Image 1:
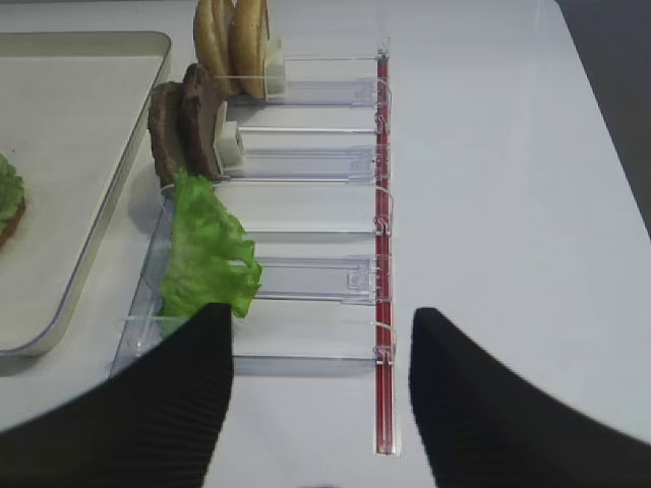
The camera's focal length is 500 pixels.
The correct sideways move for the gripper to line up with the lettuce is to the left.
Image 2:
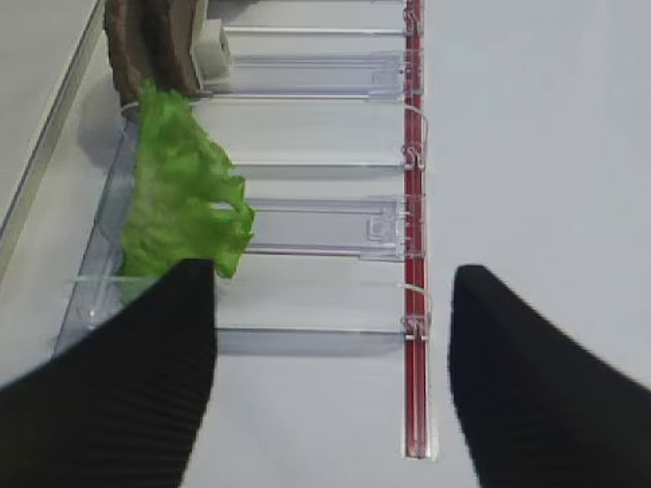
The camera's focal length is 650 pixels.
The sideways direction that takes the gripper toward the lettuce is left.
